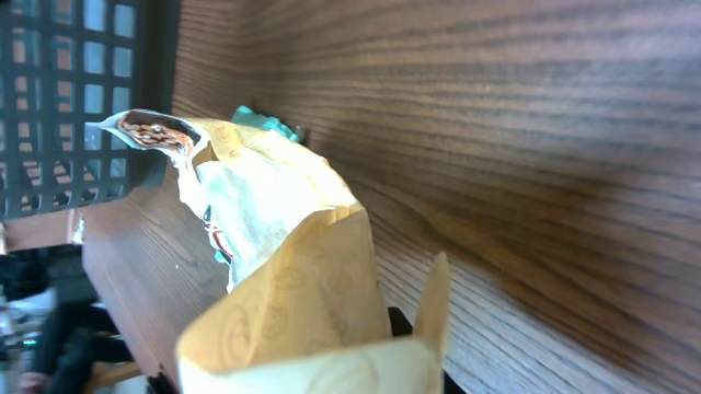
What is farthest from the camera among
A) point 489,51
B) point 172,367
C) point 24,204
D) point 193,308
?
point 172,367

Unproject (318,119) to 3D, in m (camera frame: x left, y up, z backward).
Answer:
(0.020, 0.051, -0.239)

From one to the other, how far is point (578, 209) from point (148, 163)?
0.413 meters

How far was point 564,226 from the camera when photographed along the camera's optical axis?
0.483 feet

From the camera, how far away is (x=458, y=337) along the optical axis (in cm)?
18.4

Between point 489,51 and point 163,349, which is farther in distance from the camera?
point 163,349

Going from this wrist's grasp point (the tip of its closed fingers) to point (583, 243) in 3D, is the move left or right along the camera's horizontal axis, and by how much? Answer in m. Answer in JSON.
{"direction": "right", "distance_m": 0.096}

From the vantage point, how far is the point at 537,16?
0.148m

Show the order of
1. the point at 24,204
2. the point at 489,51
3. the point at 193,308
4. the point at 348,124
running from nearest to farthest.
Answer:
1. the point at 489,51
2. the point at 348,124
3. the point at 24,204
4. the point at 193,308

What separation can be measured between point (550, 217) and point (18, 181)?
1.346 ft

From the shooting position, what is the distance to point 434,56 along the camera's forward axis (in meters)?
0.180

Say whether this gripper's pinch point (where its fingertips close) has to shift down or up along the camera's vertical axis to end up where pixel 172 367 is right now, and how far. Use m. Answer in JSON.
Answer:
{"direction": "down", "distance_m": 0.185}

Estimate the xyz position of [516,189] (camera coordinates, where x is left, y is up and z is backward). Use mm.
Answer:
(-76, 3, -159)

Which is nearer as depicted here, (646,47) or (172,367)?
(646,47)

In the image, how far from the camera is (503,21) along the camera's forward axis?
0.515ft

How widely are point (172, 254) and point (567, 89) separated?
42.4 cm

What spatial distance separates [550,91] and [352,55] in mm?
115

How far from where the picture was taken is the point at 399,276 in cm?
20.6

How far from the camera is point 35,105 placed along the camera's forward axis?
11.69 inches

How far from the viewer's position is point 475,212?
0.172 meters

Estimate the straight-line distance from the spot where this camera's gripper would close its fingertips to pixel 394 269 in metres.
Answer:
0.116

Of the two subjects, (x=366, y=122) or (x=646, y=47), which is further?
(x=366, y=122)

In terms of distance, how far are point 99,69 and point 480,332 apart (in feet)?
1.231

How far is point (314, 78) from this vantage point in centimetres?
23.8

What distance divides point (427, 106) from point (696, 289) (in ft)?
0.420

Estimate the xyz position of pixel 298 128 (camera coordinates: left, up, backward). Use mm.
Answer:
(35, 48, -253)

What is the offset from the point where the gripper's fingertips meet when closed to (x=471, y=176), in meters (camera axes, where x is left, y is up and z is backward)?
(-0.061, 0.044, -0.078)
